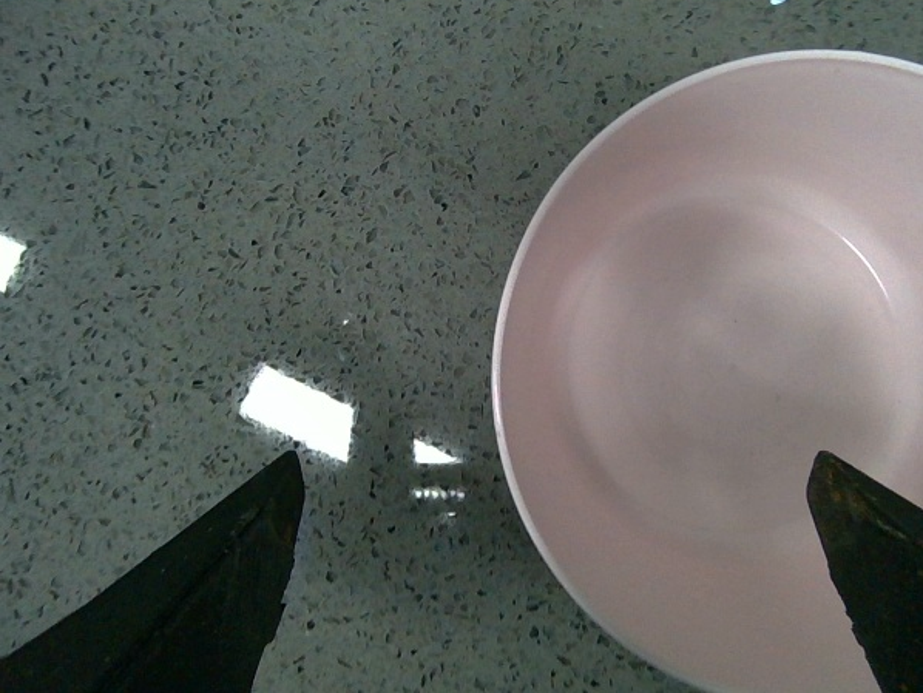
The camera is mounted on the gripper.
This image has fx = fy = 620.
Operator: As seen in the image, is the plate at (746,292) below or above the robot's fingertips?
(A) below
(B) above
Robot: (B) above
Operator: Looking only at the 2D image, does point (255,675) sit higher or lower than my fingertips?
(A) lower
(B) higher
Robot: (A) lower
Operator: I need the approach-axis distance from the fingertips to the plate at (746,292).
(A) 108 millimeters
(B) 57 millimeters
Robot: (B) 57 millimeters
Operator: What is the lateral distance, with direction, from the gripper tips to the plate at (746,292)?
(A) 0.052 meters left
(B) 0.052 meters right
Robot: (B) 0.052 meters right
